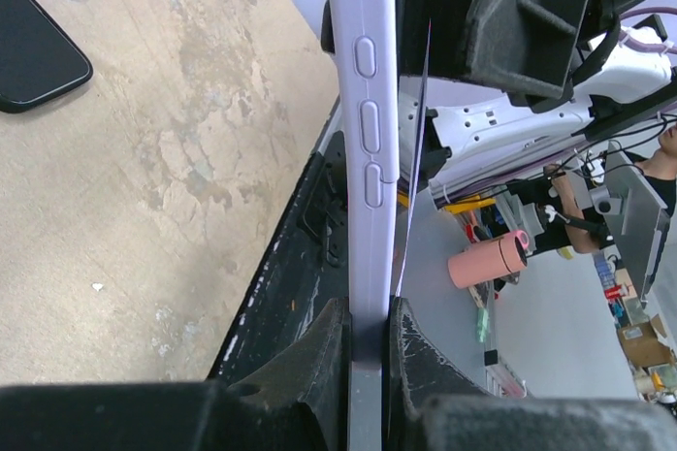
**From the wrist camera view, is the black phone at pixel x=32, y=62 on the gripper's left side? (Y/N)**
Y

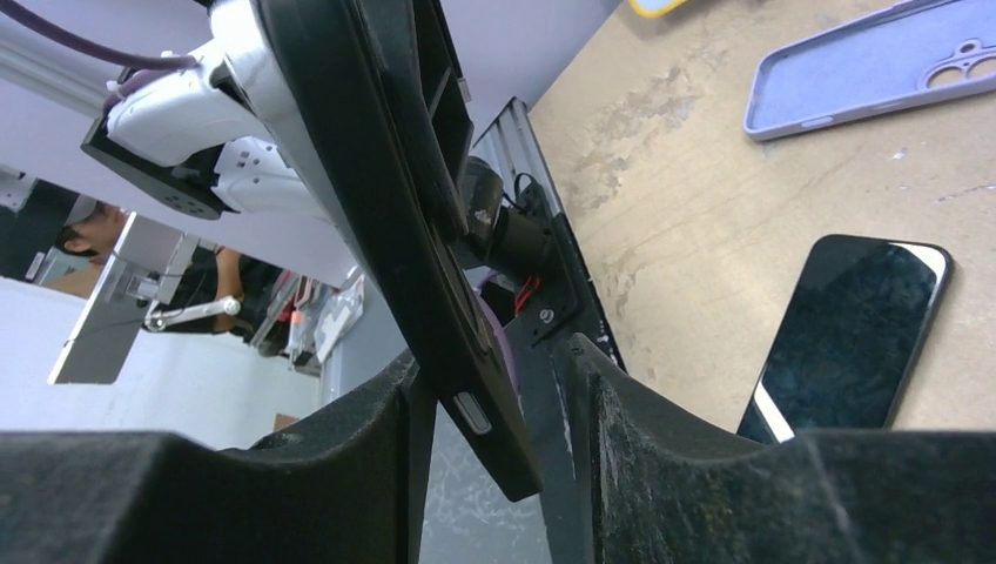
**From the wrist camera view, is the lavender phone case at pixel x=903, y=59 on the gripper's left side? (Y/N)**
N

